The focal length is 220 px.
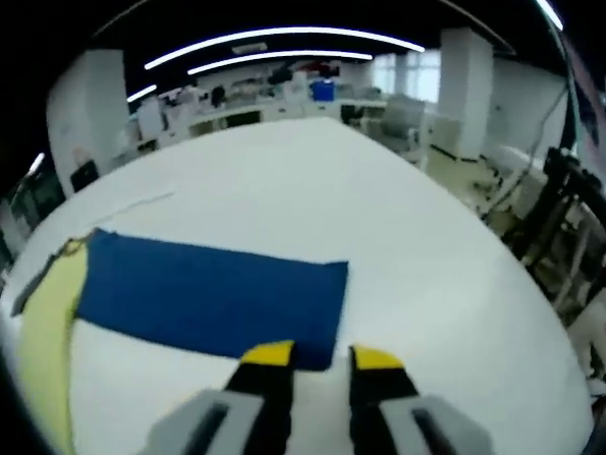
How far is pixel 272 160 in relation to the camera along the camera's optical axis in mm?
340

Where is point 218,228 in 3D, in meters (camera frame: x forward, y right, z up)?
(0.213, -0.089, 0.000)

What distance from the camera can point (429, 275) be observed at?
0.493 feet

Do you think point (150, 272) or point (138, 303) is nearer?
point (138, 303)

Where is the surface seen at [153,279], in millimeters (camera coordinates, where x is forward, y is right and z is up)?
(165, -145, -46)

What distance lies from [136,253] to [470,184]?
9.926 feet

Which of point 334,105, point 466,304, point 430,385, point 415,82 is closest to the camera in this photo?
point 430,385

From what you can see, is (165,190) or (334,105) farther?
(334,105)

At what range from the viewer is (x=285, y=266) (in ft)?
0.549

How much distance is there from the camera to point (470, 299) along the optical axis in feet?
0.412

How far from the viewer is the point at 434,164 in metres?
2.509

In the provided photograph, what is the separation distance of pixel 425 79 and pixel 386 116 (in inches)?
115.19

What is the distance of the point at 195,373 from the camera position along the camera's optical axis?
102mm

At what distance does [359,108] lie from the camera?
2.578 metres

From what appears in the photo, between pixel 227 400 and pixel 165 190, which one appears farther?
pixel 165 190

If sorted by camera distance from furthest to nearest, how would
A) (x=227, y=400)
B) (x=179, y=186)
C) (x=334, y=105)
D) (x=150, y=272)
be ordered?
(x=334, y=105) > (x=179, y=186) > (x=150, y=272) > (x=227, y=400)

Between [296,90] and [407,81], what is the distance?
11.874 feet

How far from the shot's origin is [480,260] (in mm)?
154

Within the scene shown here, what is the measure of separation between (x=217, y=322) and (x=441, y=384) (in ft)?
0.512

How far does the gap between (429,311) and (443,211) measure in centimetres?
14.1

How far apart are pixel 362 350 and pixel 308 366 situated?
0.038m

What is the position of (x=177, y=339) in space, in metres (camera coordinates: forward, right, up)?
(0.120, -0.093, -0.078)

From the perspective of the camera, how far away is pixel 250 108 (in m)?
1.945
